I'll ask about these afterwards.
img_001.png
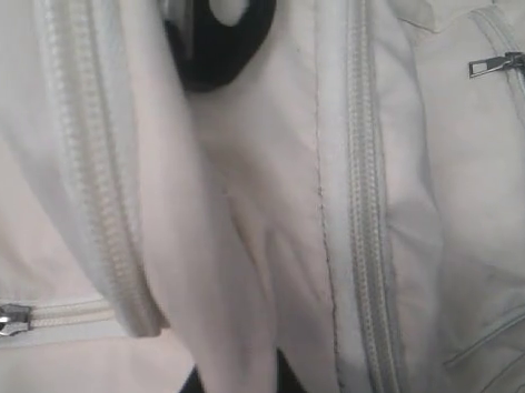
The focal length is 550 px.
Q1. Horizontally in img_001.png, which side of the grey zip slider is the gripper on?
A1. left

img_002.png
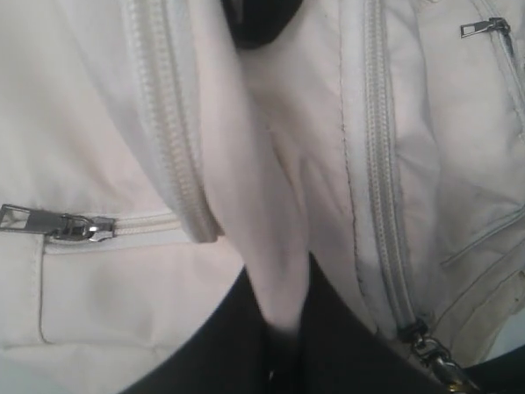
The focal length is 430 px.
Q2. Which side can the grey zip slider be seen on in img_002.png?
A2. right

